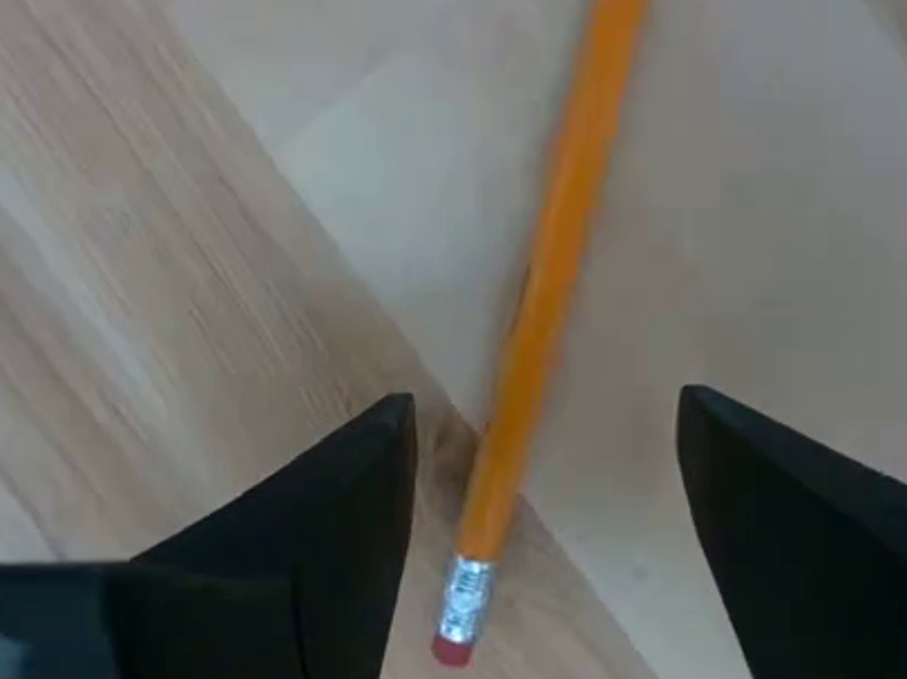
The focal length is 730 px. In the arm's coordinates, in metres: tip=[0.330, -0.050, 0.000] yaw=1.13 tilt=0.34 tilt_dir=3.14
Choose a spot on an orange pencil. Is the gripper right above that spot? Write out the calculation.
Orange pencil: at (541, 345)
Spot straight below the gripper: (546, 411)
Gap right in the image ≈ -0.001 m
Gap up in the image ≈ 0.011 m
Image right, in the arm's axes = (cos(yaw), sin(yaw)) = (cos(1.13), sin(1.13)) = (0.427, 0.904)
Image up, in the arm's axes = (-sin(yaw), cos(yaw)) = (-0.904, 0.427)
Move = gap right × image right + gap up × image up = -0.001 × (0.427, 0.904) + 0.011 × (-0.904, 0.427) = (-0.010, 0.004) m
Target = tip + move = (0.330, -0.050) + (-0.010, 0.004) = (0.320, -0.046) m
Length of the move = √((-0.010)² + 0.004²) = 0.011 m
Lined up (within 0.02 m)? 0.011 < 0.02, so yes
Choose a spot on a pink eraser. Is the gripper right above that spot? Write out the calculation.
Pink eraser: at (452, 653)
Spot straight below the gripper: (546, 411)
Gap right in the image ≈ -0.015 m
Gap up in the image ≈ -0.043 m
Image right, in the arm's axes = (cos(yaw), sin(yaw)) = (cos(1.13), sin(1.13)) = (0.427, 0.904)
Image up, in the arm's axes = (-sin(yaw), cos(yaw)) = (-0.904, 0.427)
Move = gap right × image right + gap up × image up = -0.015 × (0.427, 0.904) + (-0.043) × (-0.904, 0.427) = (0.032, -0.032) m
Target = tip + move = (0.330, -0.050) + (0.032, -0.032) = (0.362, -0.082) m
Length of the move = √(0.032² + (-0.032)²) = 0.045 m
Lined up (within 0.02 m)? 0.045 ≥ 0.02, so no
